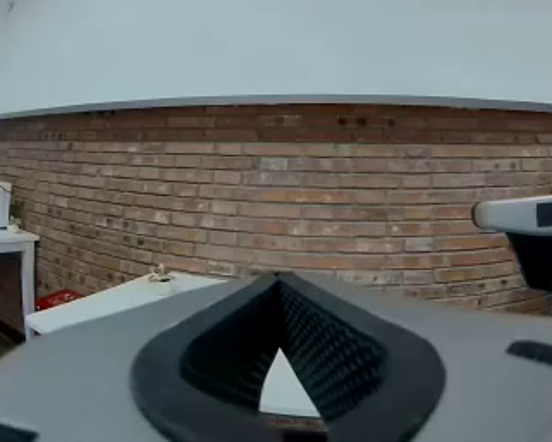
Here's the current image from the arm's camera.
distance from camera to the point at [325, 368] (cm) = 9.2
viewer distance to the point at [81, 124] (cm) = 108.0
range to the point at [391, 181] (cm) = 90.4
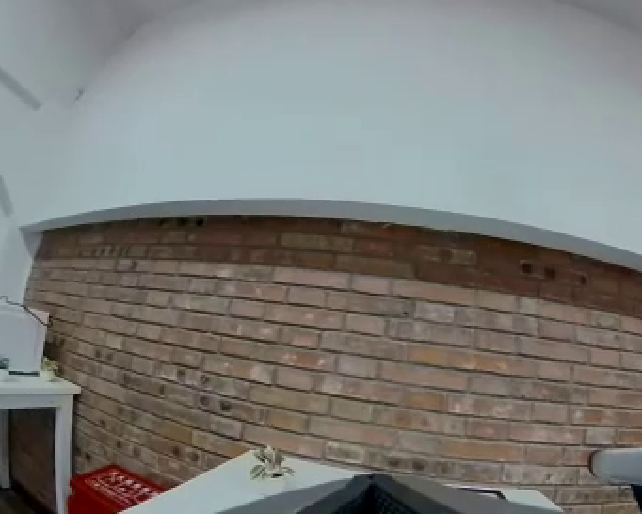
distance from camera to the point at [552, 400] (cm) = 53.1
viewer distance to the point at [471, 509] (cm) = 5.5
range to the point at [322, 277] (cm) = 82.0
